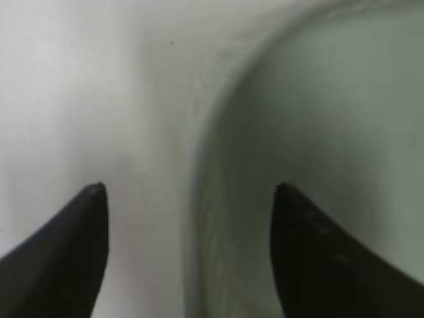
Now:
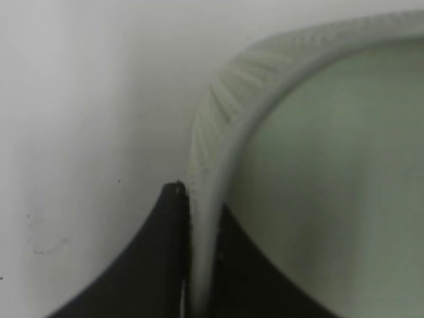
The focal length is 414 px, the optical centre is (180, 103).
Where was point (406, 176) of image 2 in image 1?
out of view
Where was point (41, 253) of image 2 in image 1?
out of view
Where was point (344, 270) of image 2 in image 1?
out of view
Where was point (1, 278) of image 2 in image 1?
out of view
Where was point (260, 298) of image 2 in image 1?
on the gripper
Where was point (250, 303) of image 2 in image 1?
on the gripper
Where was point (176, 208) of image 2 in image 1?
on the gripper
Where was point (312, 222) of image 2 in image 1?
out of view
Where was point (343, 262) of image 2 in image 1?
out of view
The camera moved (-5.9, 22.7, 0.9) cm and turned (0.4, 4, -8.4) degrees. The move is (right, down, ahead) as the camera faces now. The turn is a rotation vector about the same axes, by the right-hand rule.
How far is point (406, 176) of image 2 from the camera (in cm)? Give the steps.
Match in image 1: out of view, so can't triangulate
Estimated depth ≈ 17.3 cm
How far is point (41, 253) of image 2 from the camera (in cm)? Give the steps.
Match in image 1: out of view, so can't triangulate
Estimated depth ≈ 18.9 cm
